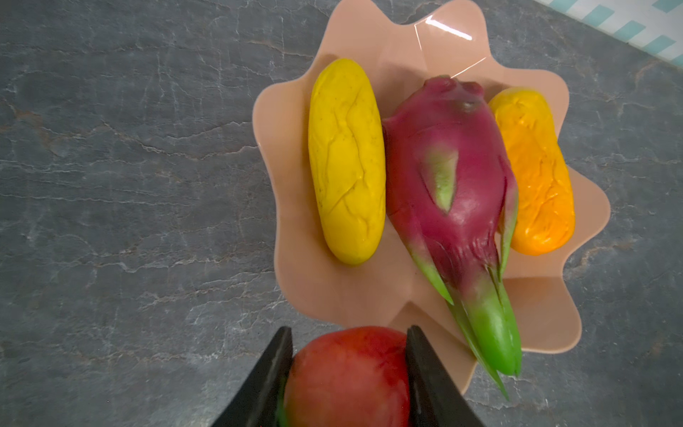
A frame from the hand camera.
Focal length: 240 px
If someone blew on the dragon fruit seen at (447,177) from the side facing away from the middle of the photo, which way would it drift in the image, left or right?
left
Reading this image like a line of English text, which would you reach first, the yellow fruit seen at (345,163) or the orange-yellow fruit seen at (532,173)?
the yellow fruit
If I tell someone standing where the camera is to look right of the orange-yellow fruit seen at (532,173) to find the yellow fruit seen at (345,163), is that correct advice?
no
